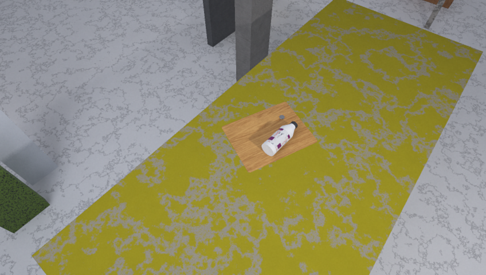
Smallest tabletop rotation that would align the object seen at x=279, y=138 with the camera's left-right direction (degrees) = 47
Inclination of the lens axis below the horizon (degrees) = 54
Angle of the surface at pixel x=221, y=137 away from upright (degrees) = 90
